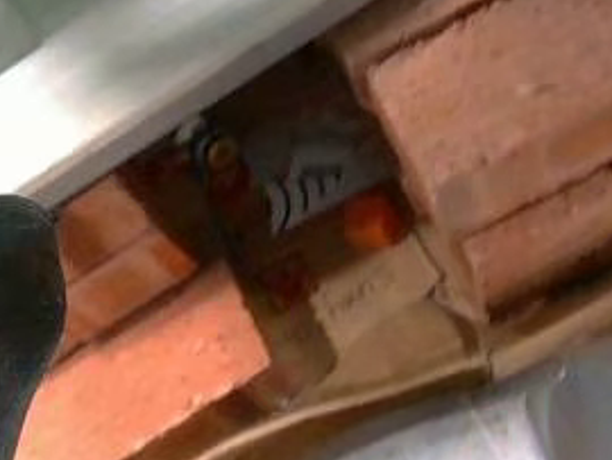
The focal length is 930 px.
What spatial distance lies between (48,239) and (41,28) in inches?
18.35

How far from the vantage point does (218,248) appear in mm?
661

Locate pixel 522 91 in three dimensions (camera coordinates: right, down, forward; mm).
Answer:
(113, -72, 476)

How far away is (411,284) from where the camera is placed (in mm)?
650

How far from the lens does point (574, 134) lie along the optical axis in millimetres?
475

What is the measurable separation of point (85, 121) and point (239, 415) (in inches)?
9.14

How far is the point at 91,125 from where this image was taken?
49.4 centimetres

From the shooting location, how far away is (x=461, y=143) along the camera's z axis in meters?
0.472

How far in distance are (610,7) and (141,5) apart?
0.853 ft

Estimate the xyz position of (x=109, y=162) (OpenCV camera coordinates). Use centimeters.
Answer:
(-10.9, -3.8, 50.6)

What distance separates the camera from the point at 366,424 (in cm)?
62.4

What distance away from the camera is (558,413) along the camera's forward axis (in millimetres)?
590

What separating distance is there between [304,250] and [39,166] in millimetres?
249

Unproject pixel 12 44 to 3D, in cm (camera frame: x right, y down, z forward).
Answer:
(-17.2, -10.8, 52.6)

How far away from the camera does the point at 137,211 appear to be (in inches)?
22.45

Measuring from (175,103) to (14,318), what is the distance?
41.9cm

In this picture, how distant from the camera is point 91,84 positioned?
0.506 m
